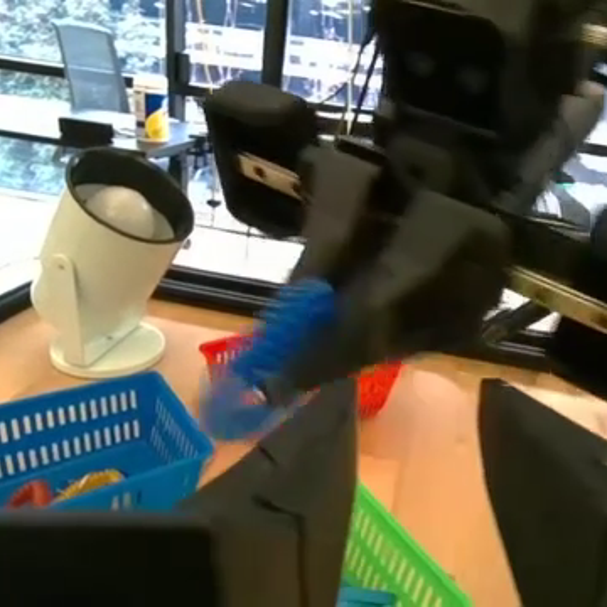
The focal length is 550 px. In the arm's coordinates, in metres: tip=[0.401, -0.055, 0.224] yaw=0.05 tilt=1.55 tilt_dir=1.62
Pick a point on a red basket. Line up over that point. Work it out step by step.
Red basket: pixel (373, 390)
Where the gripper would land: below the image
Offset right in the image ≈ 0.024 m
Offset up in the image ≈ 0.335 m
Image right, in the arm's axes = (cos(yaw), sin(yaw)) = (cos(0.05), sin(0.05)) = (0.999, 0.050)
Image up, in the arm's axes = (-sin(yaw), cos(yaw)) = (-0.050, 0.999)
Move = offset right * image right + offset up * image up = 0.024 * (0.999, 0.050) + 0.335 * (-0.050, 0.999) = (0.007, 0.336) m
New position = tip + move = (0.401, -0.055) + (0.007, 0.336) = (0.408, 0.281) m
Length of the move = sqrt(0.007^2 + 0.336^2) = 0.336 m
Lined up to begin with (within 0.02 m)? 0.336 >= 0.02, so no
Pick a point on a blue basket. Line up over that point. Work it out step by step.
Blue basket: pixel (115, 424)
Where the gripper would land: below the image
Offset right in the image ≈ -0.173 m
Offset up in the image ≈ 0.258 m
Image right, in the arm's axes = (cos(yaw), sin(yaw)) = (cos(0.05), sin(0.05)) = (0.999, 0.050)
Image up, in the arm's axes = (-sin(yaw), cos(yaw)) = (-0.050, 0.999)
Move = offset right * image right + offset up * image up = -0.173 * (0.999, 0.050) + 0.258 * (-0.050, 0.999) = (-0.186, 0.249) m
New position = tip + move = (0.401, -0.055) + (-0.186, 0.249) = (0.215, 0.194) m
Length of the move = sqrt((-0.186)^2 + 0.249^2) = 0.311 m
Lined up to begin with (within 0.02 m)? 0.311 >= 0.02, so no
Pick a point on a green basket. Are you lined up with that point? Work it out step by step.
Green basket: pixel (388, 565)
Where the gripper would land: below the image
Offset right in the image ≈ 0.032 m
Offset up in the image ≈ 0.145 m
Image right, in the arm's axes = (cos(yaw), sin(yaw)) = (cos(0.05), sin(0.05)) = (0.999, 0.050)
Image up, in the arm's axes = (-sin(yaw), cos(yaw)) = (-0.050, 0.999)
Move = offset right * image right + offset up * image up = 0.032 * (0.999, 0.050) + 0.145 * (-0.050, 0.999) = (0.025, 0.146) m
New position = tip + move = (0.401, -0.055) + (0.025, 0.146) = (0.426, 0.091) m
Length of the move = sqrt(0.025^2 + 0.146^2) = 0.148 m
Lined up (within 0.02 m)? 0.148 >= 0.02, so no
